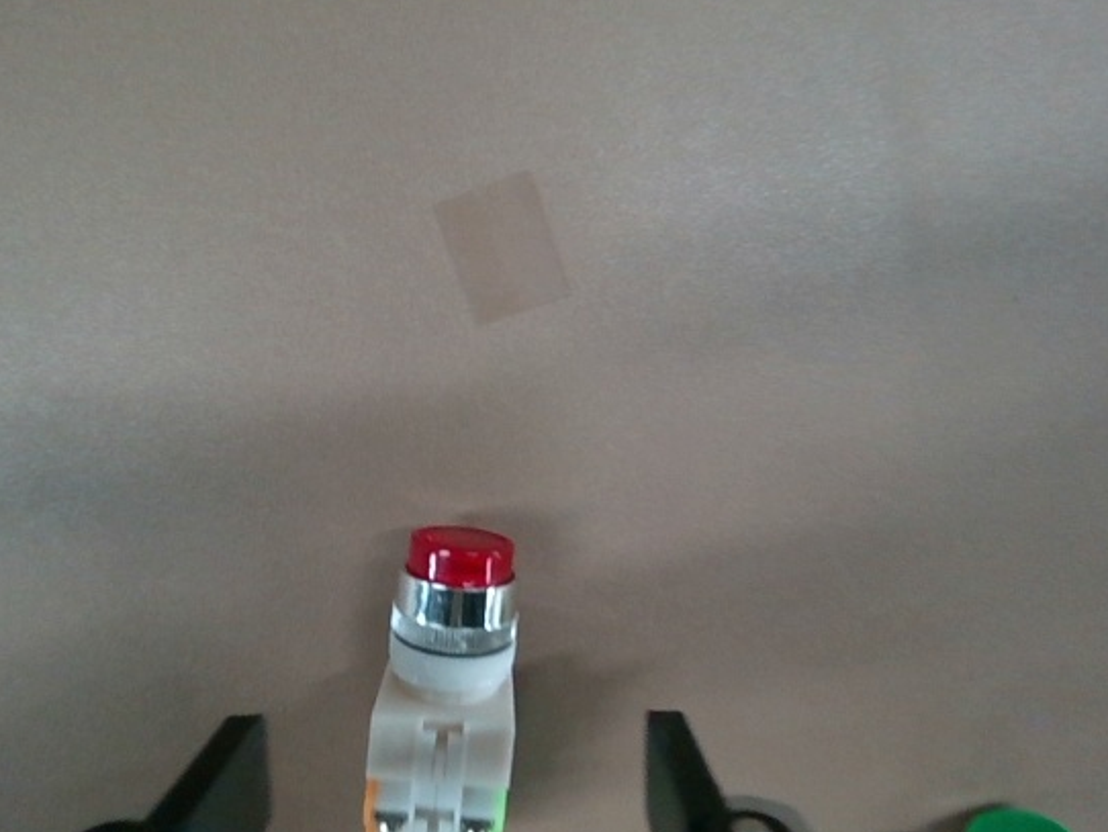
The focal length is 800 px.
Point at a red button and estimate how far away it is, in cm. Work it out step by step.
Position in the image: (452, 679)
Edges: (370, 722), (513, 731)
Span in pixels = sqrt((513 - 370)^2 + (731 - 722)^2) = 143 px
Physical span: about 3.0 cm
Distance = focal length * physical span / span in pixels = 800 * 3.0 / 143 = 16.8 cm
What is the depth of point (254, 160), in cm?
17.5
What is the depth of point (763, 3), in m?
0.174
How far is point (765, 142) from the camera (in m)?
0.179
